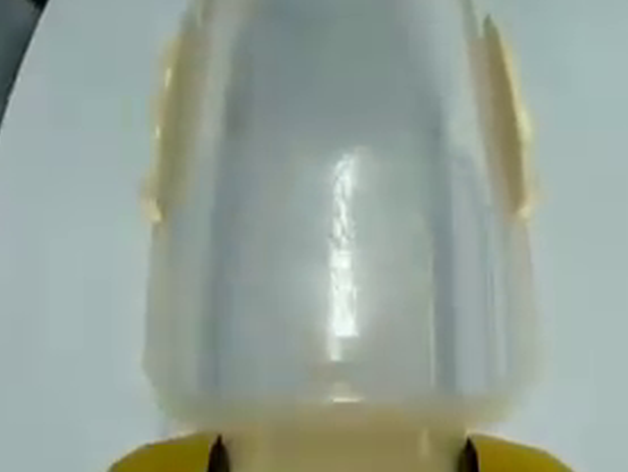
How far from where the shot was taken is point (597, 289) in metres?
0.212

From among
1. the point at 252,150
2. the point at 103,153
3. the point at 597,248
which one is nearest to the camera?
the point at 252,150

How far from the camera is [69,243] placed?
0.227 meters

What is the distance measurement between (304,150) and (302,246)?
39mm

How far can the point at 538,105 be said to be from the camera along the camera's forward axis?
245 millimetres

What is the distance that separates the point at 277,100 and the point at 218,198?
0.048 metres

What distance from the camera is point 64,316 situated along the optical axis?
0.216 meters

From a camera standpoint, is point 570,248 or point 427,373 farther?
point 570,248

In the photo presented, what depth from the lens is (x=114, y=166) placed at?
239 mm

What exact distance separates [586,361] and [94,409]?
0.785 feet

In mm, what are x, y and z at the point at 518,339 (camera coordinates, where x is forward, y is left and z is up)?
(207, -95, -50)

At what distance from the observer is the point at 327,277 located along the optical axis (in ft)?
0.581

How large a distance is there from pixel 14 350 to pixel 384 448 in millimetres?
201

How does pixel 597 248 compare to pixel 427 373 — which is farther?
pixel 597 248

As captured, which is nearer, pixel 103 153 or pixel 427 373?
pixel 427 373

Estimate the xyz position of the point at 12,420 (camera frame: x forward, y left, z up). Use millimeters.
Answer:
(200, 157, -98)

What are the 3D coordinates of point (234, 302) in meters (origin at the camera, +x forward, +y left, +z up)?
(0.176, 0.030, -0.025)

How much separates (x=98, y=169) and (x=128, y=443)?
0.467 ft

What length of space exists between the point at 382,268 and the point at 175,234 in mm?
82

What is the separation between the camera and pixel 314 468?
111 mm

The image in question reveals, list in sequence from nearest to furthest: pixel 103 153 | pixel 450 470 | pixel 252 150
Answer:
pixel 450 470 → pixel 252 150 → pixel 103 153

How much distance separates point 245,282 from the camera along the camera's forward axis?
0.178 meters

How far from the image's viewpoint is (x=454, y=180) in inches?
7.22
